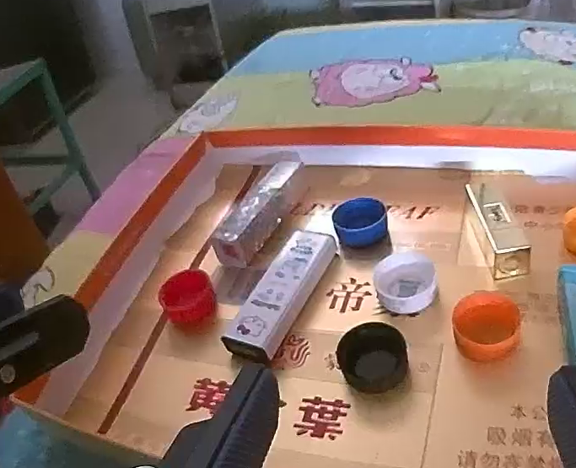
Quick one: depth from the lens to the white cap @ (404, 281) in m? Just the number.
0.242

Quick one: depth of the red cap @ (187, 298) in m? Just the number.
0.278

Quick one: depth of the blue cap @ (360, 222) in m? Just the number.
0.289

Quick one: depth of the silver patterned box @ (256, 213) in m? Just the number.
0.296

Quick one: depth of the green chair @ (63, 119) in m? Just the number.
1.564

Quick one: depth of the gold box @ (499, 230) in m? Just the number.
0.237

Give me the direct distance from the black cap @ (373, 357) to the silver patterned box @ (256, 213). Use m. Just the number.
0.112

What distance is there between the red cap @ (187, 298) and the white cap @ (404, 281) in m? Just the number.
0.116

